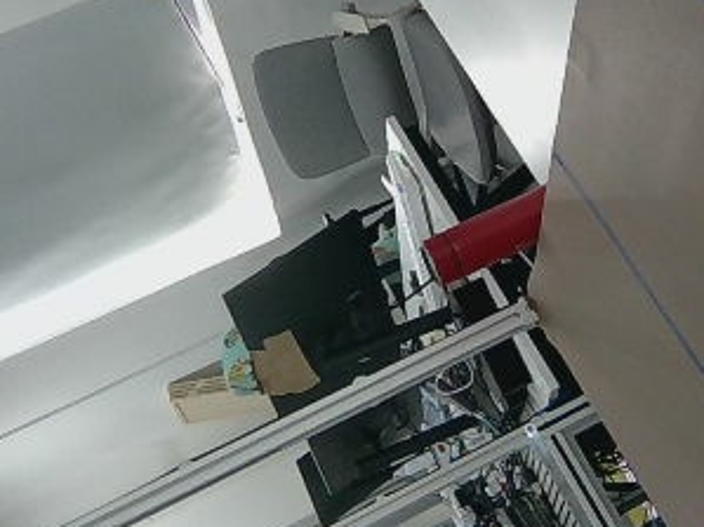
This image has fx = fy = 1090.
quick check: point (698, 252) or point (460, 238) closer to cam? Answer: Point (698, 252).
Where along the depth axis is point (229, 462), counting from the camera? Answer: 141 cm.
Point (627, 281): less than 220 cm from camera? Yes or no? Answer: Yes.
Could you estimate how far point (505, 224) is from the camera? Answer: 136 cm.
In three-dimensional space, how far apart are point (698, 252) and point (601, 121)? Answer: 15 cm.
Along the optical axis, what's the offset from point (601, 121) to point (288, 99)? Answer: 218 cm.
